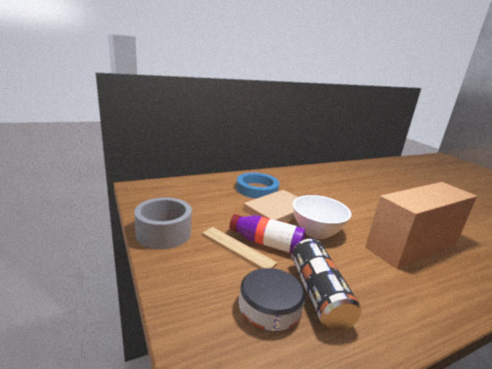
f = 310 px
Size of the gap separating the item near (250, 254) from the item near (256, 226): 0.011 m
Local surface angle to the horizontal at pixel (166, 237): 90°
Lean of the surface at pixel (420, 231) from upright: 0°
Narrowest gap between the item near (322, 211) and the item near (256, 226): 0.016 m
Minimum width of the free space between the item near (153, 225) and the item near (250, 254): 0.020 m
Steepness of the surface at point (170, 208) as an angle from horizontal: 90°
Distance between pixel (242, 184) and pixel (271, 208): 0.112 m
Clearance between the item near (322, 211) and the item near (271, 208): 0.020 m
